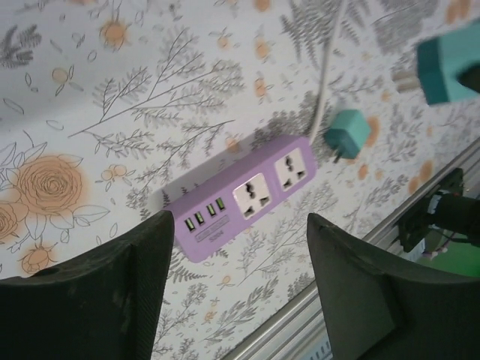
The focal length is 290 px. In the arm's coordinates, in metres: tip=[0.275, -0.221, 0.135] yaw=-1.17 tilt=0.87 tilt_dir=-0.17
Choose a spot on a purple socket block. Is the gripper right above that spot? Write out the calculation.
Purple socket block: pixel (199, 243)
Going straight down, the gripper lands at: (164, 182)
Offset right in the picture ≈ 0.019 m
Offset up in the picture ≈ -0.050 m
Picture right, in the arm's axes = (cos(yaw), sin(yaw)) = (cos(-1.17), sin(-1.17)) = (0.390, -0.921)
Picture up, in the arm's axes = (-sin(yaw), cos(yaw)) = (0.921, 0.390)
Move = offset right × picture right + offset up × picture up = 0.019 × (0.390, -0.921) + (-0.050) × (0.921, 0.390) = (-0.039, -0.037) m
New position = tip + move = (0.275, -0.221) + (-0.039, -0.037) = (0.236, -0.258) m
Length of the move = √((-0.039)² + (-0.037)²) = 0.054 m
Lined up (within 0.02 m)? 0.054 ≥ 0.02, so no
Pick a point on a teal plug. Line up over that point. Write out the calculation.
Teal plug: pixel (349, 131)
Going straight down, the gripper lands at: (164, 182)
Offset right in the picture ≈ 0.204 m
Offset up in the picture ≈ 0.042 m
Picture right, in the arm's axes = (cos(yaw), sin(yaw)) = (cos(-1.17), sin(-1.17)) = (0.390, -0.921)
Picture up, in the arm's axes = (-sin(yaw), cos(yaw)) = (0.921, 0.390)
Move = offset right × picture right + offset up × picture up = 0.204 × (0.390, -0.921) + 0.042 × (0.921, 0.390) = (0.118, -0.172) m
New position = tip + move = (0.275, -0.221) + (0.118, -0.172) = (0.393, -0.393) m
Length of the move = √(0.118² + (-0.172)²) = 0.209 m
Lined up before the move (within 0.02 m)? 0.209 ≥ 0.02, so no
